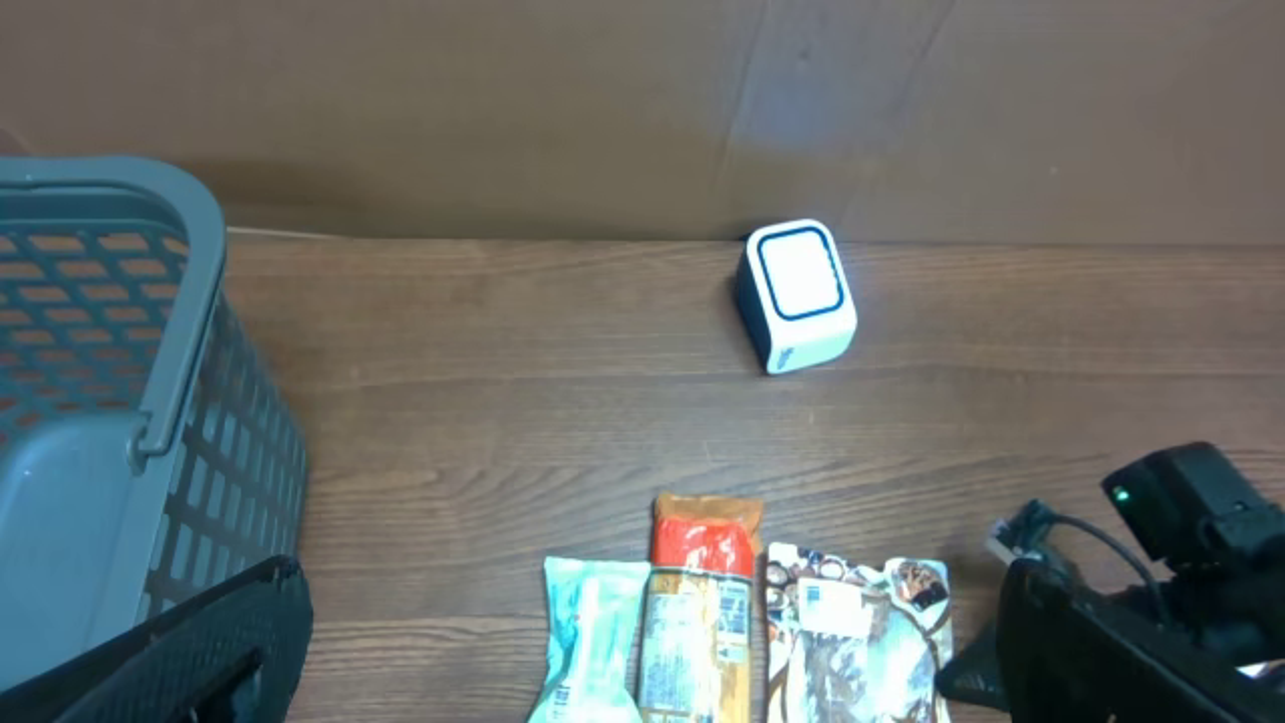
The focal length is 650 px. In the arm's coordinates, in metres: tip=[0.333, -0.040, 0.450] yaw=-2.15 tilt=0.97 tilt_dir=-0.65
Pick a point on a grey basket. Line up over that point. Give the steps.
Grey basket: at (153, 460)
Spot straight below the gripper: (573, 702)
Gap right in the picture ~ -0.206 m
Gap up in the picture ~ 0.088 m
Picture right, in the arm's axes = (cos(yaw), sin(yaw)) = (cos(-2.15), sin(-2.15)) = (-0.547, -0.837)
Picture up, in the arm's axes = (-sin(yaw), cos(yaw)) = (0.837, -0.547)
Move = gap right * picture right + gap up * picture up = -0.206 * (-0.547, -0.837) + 0.088 * (0.837, -0.547) = (0.186, 0.124) m
Goal = tip + move = (0.333, -0.040) + (0.186, 0.124) = (0.519, 0.084) m
Distance to move = sqrt(0.186**2 + 0.124**2) = 0.224 m
Lined up already (within 0.02 m)? 0.224 >= 0.02, so no
